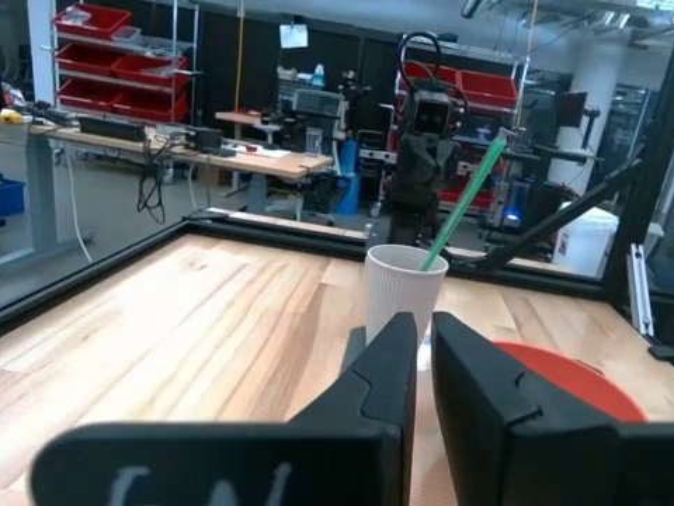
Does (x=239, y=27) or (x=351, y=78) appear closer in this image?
(x=351, y=78)

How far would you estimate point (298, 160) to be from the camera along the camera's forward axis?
2.263 m

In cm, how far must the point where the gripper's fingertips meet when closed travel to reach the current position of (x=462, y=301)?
58.1

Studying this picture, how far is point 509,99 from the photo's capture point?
4413 millimetres

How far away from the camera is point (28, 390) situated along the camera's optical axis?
0.380m

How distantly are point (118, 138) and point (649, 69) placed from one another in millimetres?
4546

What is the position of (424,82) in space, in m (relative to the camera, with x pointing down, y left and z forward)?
(-0.238, -0.123, 0.626)

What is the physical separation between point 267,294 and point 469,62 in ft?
14.883

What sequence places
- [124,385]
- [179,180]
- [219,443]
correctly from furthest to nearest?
[179,180] > [124,385] > [219,443]

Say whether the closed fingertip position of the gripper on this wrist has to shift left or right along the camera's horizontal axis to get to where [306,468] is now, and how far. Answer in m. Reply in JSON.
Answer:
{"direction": "left", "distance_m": 0.024}

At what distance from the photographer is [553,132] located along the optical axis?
4.340 meters

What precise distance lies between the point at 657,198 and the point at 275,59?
4547 mm

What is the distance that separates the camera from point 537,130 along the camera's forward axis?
4395mm

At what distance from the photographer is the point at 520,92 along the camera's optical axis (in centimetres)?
435.5

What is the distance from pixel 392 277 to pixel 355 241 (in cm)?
39.3

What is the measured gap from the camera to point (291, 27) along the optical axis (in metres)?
4.488

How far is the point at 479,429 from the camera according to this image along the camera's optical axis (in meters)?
0.067

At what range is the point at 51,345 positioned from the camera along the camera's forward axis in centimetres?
44.2

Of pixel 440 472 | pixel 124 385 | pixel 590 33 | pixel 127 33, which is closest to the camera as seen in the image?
pixel 440 472

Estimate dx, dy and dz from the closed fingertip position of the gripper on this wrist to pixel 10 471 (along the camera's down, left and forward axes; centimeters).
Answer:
(11.8, 22.6, 19.8)

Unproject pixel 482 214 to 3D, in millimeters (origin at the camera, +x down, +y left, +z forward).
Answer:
(-405, -1525, 4639)

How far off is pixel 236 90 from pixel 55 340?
4.768 meters

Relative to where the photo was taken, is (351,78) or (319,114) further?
(351,78)

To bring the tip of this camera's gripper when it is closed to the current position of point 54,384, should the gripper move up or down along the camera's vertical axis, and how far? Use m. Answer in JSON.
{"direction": "down", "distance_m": 0.087}

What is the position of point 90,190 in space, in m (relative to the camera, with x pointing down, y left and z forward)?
(-0.509, 1.994, 3.916)

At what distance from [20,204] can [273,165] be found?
2183 millimetres

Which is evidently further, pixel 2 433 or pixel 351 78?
pixel 351 78
